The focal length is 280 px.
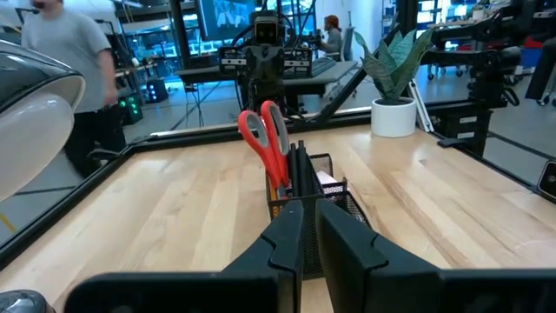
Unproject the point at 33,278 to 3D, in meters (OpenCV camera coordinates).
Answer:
(-0.302, 0.145, 0.341)

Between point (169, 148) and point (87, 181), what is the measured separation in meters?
0.21

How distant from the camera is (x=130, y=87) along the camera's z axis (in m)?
4.48

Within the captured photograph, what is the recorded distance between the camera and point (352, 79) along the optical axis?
0.69 m

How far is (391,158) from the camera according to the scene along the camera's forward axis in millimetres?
532

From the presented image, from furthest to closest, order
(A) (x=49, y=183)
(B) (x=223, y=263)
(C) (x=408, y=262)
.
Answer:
(A) (x=49, y=183) → (B) (x=223, y=263) → (C) (x=408, y=262)

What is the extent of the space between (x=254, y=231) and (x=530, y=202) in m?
0.36

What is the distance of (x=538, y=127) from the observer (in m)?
2.64

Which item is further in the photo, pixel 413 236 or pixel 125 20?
pixel 125 20

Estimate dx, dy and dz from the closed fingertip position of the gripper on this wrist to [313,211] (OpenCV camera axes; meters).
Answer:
(0.020, 0.029, 0.153)

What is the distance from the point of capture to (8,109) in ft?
0.47

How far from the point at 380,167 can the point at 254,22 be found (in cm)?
36.5

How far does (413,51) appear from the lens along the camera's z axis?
55.8 cm

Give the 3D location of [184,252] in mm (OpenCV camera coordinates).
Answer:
(-121, 117, 353)

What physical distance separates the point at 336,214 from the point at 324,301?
0.699 feet

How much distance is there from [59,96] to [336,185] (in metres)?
0.30

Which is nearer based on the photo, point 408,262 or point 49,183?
point 408,262

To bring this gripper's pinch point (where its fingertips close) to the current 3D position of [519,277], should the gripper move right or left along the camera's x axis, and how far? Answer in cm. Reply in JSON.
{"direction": "right", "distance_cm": 2.0}

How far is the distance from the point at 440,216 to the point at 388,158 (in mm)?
190

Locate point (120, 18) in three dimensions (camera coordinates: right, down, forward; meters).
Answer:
(-2.385, -2.101, 4.149)

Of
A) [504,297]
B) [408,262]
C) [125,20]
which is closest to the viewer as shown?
[504,297]

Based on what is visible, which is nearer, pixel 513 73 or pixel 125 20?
pixel 513 73

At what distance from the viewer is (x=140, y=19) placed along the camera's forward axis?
421.1 cm

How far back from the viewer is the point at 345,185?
1.227 feet

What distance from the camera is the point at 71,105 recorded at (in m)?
0.19

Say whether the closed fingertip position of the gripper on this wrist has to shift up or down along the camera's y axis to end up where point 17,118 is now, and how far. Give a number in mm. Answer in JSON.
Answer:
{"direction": "up", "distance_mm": 41}

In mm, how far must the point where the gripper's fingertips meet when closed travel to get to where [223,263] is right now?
253
